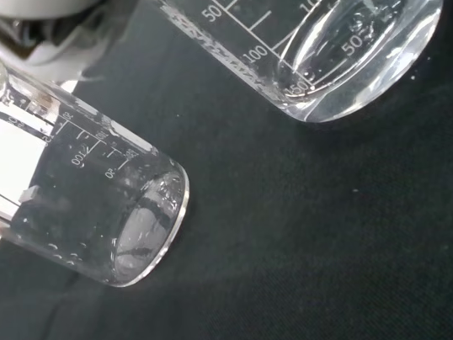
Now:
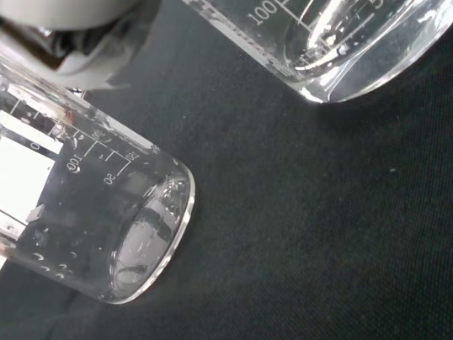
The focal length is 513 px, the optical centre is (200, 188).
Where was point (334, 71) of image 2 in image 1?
[312, 100]
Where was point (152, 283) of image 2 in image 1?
[151, 270]
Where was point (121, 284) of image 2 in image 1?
[123, 269]
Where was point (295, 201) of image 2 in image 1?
[276, 208]
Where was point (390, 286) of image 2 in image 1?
[348, 286]
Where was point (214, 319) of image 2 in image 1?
[207, 305]
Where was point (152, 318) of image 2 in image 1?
[152, 301]
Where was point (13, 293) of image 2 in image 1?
[11, 270]
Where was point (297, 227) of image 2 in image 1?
[278, 231]
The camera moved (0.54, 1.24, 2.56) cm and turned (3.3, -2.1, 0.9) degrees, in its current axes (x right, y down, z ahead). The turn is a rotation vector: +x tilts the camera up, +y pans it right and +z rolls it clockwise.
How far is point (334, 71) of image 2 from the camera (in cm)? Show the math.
Match in image 1: (312, 100)
Lens distortion: small
Corrected for the turn = (312, 100) rotated by (-3.3, 2.1, -0.9) degrees = (330, 128)
Disparity in y = 128 - 71 = 57 px
Pixels from centre = 128 - 188 = -60 px
Depth = (focal length × move down - pixels from centre × move ahead) / disparity = (513 × 1.24 - (-60) × 2.56) / 57 = (636.12 - (-153.6)) / 57 = 789.72 / 57 = 13.9 cm
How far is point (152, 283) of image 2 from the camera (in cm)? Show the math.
Match in image 1: (151, 270)
Lens distortion: small
Corrected for the turn = (151, 270) rotated by (-3.3, 2.1, -0.9) degrees = (171, 301)
Disparity in x = 171 - 152 = 19 px
Pixels from centre = 171 - 200 = -29 px
Depth = (focal length × move right - pixels from centre × move ahead) / disparity = (513 × 0.54 - (-29) × 2.56) / 19 = (277.02 - (-74.24)) / 19 = 351.26 / 19 = 18.5 cm
